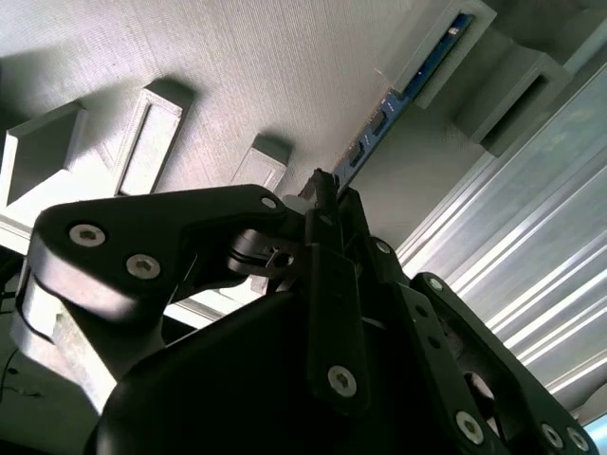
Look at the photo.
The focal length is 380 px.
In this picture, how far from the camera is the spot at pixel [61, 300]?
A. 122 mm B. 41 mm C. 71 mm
C
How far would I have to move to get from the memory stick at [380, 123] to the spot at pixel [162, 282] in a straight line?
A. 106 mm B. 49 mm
A
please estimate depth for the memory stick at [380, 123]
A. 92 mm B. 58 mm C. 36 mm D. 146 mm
D
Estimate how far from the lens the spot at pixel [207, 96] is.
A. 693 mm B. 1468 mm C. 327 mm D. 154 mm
D
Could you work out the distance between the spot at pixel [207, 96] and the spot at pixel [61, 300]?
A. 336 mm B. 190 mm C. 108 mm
C
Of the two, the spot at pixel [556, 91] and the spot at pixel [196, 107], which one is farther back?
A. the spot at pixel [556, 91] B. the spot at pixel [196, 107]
B
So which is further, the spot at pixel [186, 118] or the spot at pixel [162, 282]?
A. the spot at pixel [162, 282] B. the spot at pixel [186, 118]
B
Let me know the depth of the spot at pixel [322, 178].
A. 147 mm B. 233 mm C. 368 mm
A
